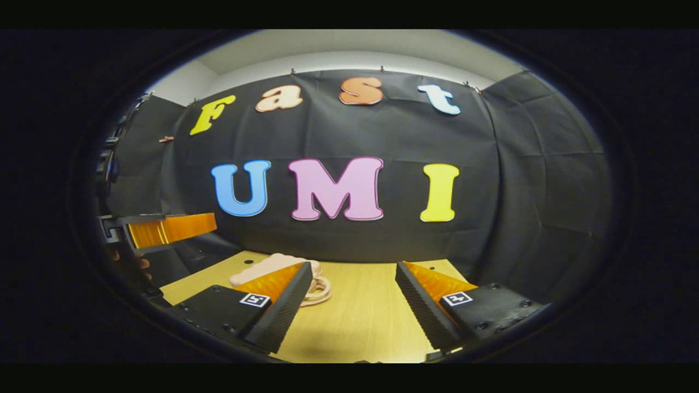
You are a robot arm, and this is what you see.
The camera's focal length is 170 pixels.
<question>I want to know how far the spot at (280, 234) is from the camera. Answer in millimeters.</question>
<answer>Depth: 700 millimeters.</answer>
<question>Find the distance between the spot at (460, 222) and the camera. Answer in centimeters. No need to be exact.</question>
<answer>Around 66 centimeters.</answer>
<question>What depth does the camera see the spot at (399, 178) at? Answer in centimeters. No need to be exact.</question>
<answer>63 centimeters, roughly.</answer>
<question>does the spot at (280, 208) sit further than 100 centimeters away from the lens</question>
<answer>no</answer>
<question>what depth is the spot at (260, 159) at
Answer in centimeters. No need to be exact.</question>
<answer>The camera is 61 centimeters from the spot at (260, 159).</answer>
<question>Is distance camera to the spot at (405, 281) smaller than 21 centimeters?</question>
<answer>yes</answer>
